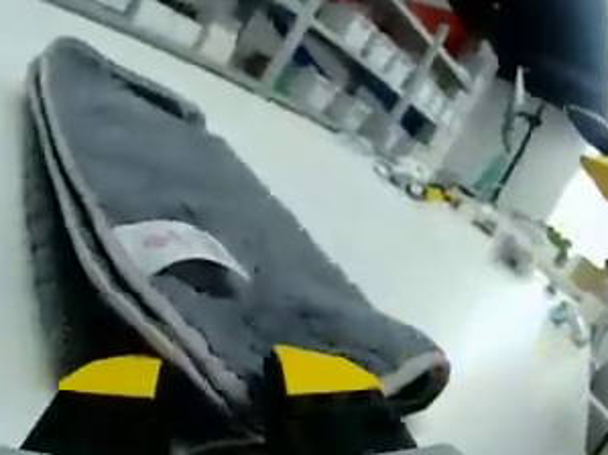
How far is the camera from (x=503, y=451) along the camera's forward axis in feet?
0.747

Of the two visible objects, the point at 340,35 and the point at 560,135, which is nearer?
the point at 340,35

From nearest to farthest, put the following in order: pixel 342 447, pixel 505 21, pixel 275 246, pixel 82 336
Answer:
pixel 342 447
pixel 82 336
pixel 275 246
pixel 505 21

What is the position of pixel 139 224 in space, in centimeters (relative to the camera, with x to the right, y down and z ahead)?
(-6.2, 0.0, 15.7)

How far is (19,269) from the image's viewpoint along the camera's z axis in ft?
0.441

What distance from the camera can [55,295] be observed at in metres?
0.138

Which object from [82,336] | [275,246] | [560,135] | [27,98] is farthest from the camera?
[560,135]

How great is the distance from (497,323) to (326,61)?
12.101 ft

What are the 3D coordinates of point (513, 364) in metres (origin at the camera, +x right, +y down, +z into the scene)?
(0.218, 0.144, 0.390)

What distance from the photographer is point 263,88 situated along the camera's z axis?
266.5cm

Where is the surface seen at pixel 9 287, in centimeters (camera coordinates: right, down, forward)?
(-10.0, 2.5, 12.4)

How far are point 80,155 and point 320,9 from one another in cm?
339.0

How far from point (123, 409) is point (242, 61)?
3.377 metres

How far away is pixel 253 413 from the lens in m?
0.112

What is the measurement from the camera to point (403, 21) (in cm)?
339.1

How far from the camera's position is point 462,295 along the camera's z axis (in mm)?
515

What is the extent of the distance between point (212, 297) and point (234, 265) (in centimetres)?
2.0

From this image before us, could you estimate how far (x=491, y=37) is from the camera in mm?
4877

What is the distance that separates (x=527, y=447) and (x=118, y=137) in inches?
13.73

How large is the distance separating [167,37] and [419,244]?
7.251 ft

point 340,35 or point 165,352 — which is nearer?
point 165,352

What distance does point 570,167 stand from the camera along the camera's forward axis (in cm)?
503.4

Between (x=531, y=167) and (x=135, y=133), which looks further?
(x=531, y=167)
